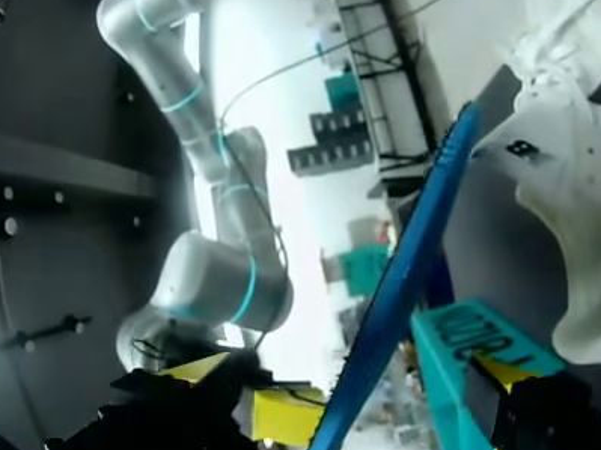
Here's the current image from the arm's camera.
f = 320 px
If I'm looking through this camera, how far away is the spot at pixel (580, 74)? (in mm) about 118 millimeters
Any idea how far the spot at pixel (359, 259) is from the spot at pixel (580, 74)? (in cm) about 276.8 centimeters
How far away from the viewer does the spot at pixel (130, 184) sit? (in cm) about 273.6 centimeters
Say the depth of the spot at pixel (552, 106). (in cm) about 13.2 centimeters
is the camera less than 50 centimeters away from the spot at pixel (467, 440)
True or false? true
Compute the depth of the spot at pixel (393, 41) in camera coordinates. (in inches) about 119.6 inches
